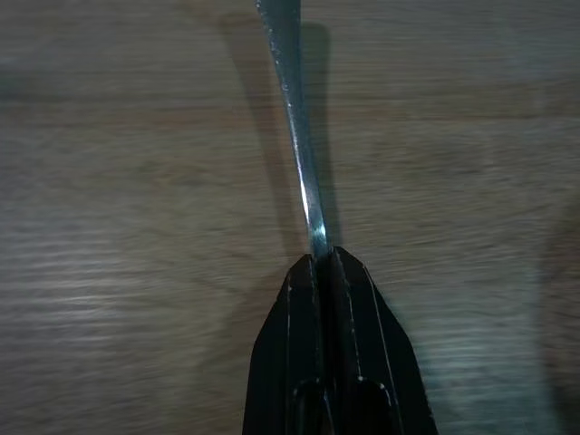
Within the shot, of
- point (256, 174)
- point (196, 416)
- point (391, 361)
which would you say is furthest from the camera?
point (256, 174)

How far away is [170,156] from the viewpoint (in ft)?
0.412

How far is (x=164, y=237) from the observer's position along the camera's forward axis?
4.50 inches

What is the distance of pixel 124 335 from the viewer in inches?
4.01

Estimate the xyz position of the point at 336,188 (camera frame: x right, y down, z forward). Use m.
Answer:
(0.013, -0.010, 0.122)

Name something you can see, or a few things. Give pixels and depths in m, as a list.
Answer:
- thin silver utensil (303,162): 0.121 m

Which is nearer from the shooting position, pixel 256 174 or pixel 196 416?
pixel 196 416

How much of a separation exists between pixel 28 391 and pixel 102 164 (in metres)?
0.067

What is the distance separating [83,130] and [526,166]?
0.153 meters

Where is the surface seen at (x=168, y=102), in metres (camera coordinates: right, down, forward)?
(-0.046, -0.041, 0.135)

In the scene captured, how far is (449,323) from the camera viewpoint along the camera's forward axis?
0.106 meters

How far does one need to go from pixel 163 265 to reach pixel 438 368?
0.081 meters

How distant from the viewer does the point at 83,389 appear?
0.095m

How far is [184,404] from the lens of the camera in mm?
96

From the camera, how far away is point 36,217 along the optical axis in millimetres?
114

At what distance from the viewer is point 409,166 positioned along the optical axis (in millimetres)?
128

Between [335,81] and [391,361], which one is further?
[335,81]

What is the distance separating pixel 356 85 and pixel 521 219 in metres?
0.073
